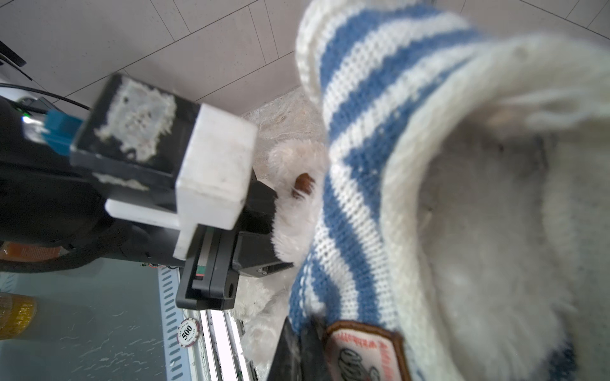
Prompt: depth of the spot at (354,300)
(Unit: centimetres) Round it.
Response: approximately 7 centimetres

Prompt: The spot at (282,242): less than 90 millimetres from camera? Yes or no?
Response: no

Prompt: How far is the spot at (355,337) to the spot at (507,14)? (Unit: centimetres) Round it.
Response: approximately 72 centimetres

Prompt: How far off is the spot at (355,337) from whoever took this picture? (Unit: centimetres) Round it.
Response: approximately 7 centimetres

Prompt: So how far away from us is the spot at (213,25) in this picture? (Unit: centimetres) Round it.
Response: approximately 46 centimetres

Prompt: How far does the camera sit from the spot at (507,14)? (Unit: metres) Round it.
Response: approximately 0.46 metres

